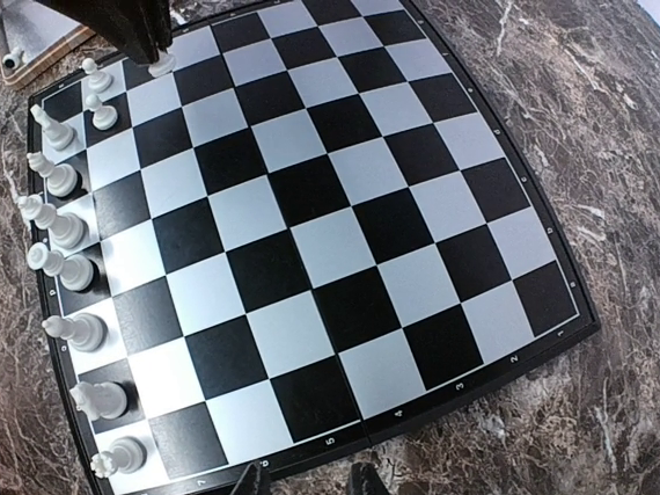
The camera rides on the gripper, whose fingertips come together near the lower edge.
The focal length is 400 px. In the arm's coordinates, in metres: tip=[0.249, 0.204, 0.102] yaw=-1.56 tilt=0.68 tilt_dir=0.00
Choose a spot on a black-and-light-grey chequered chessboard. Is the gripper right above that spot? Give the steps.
Black-and-light-grey chequered chessboard: at (327, 248)
Where the gripper would land: (309, 435)
Offset right in the picture ≈ 0.010 m
Offset up in the picture ≈ 0.086 m
Picture right, in the arm's axes = (cos(yaw), sin(yaw)) = (cos(-1.56), sin(-1.56)) = (0.011, -1.000)
Picture up, in the arm's axes = (-sin(yaw), cos(yaw)) = (1.000, 0.011)
Move = offset right × picture right + offset up × picture up = 0.010 × (0.011, -1.000) + 0.086 × (1.000, 0.011) = (0.086, -0.009) m
Target = tip + move = (0.249, 0.204) + (0.086, -0.009) = (0.335, 0.195) m
Length of the move = √(0.086² + (-0.009)²) = 0.086 m
Lined up (within 0.02 m)? 0.086 ≥ 0.02, so no
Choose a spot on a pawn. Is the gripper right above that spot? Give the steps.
Pawn: at (105, 115)
Where the gripper would land: (309, 435)
Offset right in the picture ≈ -0.118 m
Offset up in the picture ≈ 0.170 m
Picture right, in the arm's axes = (cos(yaw), sin(yaw)) = (cos(-1.56), sin(-1.56)) = (0.011, -1.000)
Picture up, in the arm's axes = (-sin(yaw), cos(yaw)) = (1.000, 0.011)
Move = offset right × picture right + offset up × picture up = -0.118 × (0.011, -1.000) + 0.170 × (1.000, 0.011) = (0.169, 0.120) m
Target = tip + move = (0.249, 0.204) + (0.169, 0.120) = (0.418, 0.324) m
Length of the move = √(0.169² + 0.120²) = 0.207 m
Lined up (within 0.02 m)? 0.207 ≥ 0.02, so no
